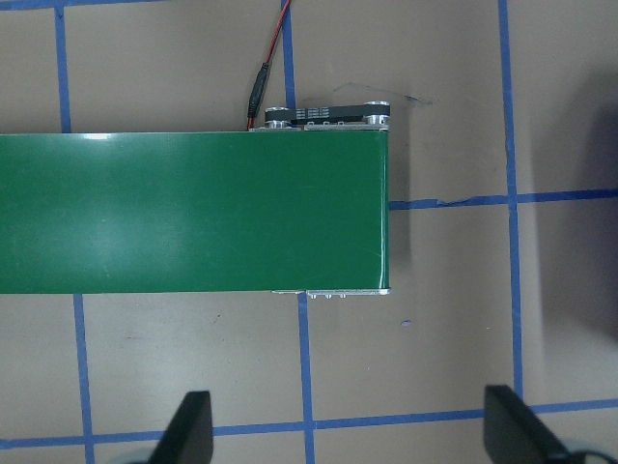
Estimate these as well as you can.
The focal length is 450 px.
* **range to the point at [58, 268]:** 41.6 cm
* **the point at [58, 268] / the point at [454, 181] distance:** 41.2 cm
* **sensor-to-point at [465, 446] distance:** 51.1 cm
